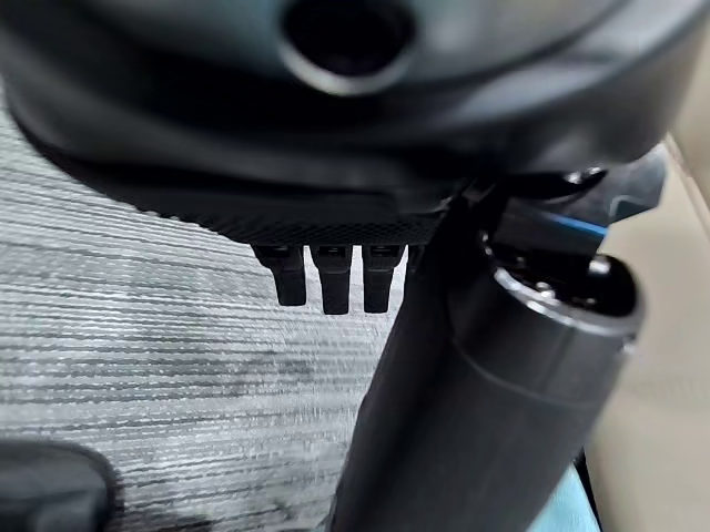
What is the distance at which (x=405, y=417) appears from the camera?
0.070 meters

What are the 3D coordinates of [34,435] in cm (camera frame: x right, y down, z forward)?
(-16.1, 7.5, 15.8)

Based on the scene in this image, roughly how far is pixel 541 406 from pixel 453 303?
0.022 m

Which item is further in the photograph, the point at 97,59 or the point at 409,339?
the point at 409,339

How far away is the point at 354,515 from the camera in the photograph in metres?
0.082

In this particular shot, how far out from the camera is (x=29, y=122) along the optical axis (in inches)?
1.92

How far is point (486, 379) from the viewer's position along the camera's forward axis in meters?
0.059

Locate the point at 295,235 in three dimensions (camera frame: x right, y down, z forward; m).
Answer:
(-0.017, -0.010, 0.077)

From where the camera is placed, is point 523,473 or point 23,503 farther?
point 23,503

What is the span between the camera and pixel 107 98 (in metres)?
0.044

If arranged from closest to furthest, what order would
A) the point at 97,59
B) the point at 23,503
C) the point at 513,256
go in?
the point at 97,59, the point at 513,256, the point at 23,503

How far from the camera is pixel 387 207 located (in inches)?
2.50

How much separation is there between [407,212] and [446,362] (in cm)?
3.1

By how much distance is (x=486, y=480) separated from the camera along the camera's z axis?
64 millimetres

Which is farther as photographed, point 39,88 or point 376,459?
point 376,459

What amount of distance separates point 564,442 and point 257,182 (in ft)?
0.228

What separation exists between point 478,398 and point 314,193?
0.151ft

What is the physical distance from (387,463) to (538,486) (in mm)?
30

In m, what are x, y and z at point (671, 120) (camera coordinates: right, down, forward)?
(0.049, -0.026, 0.054)

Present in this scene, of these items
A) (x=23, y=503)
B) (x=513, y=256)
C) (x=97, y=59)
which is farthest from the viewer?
(x=23, y=503)

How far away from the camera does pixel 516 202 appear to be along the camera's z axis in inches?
2.25

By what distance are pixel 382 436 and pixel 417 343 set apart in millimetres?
24

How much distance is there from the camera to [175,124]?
47 mm
